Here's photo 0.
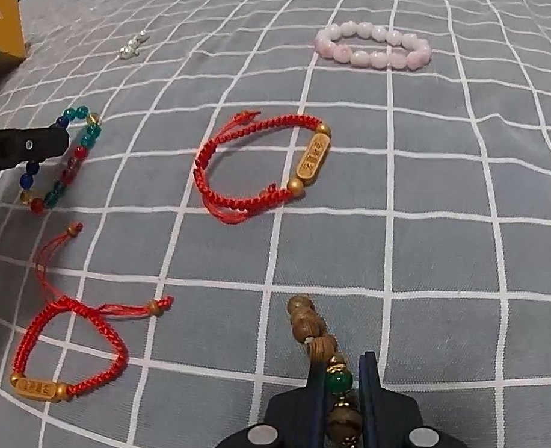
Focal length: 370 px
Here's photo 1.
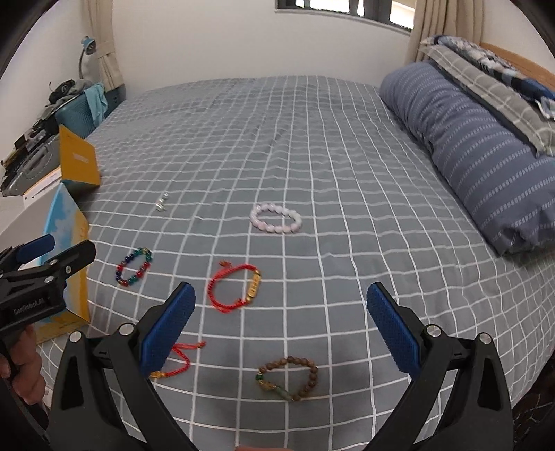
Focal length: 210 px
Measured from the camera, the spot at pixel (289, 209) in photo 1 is 35.0 cm away.
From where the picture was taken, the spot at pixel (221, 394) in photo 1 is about 16.6 cm away.
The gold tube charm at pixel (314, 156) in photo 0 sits 17.4 cm from the camera.
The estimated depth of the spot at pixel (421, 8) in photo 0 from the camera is 27.9 cm.
